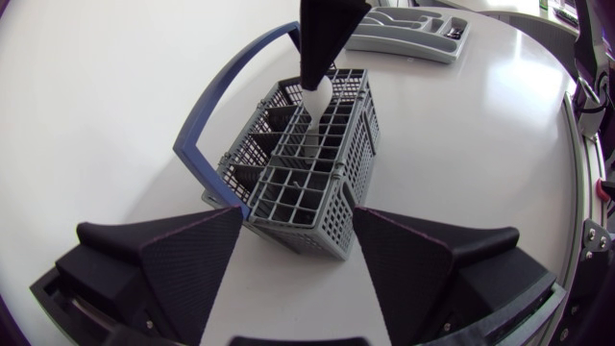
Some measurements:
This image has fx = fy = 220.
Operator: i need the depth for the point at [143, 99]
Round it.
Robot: ~50 cm
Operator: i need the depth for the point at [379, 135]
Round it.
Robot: ~33 cm
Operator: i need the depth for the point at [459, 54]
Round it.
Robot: ~38 cm
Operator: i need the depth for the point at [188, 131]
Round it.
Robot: ~14 cm
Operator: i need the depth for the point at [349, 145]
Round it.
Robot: ~20 cm
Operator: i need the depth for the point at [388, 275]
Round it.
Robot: ~7 cm
